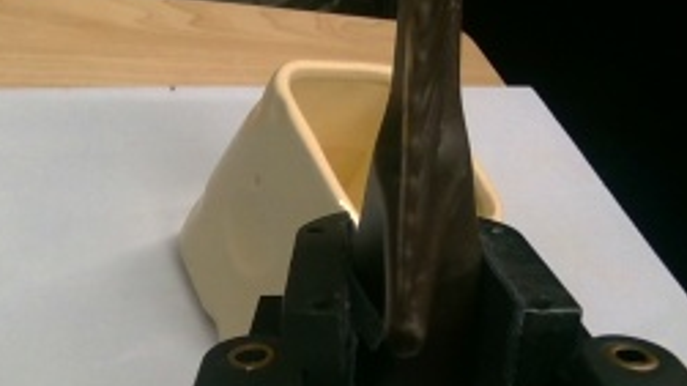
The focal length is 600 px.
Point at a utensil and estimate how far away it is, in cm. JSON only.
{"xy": [420, 203], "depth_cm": 8.1}
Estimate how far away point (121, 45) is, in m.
0.36
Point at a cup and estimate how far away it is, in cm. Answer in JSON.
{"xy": [310, 176], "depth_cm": 19.2}
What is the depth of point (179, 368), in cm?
24.7
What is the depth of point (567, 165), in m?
0.54
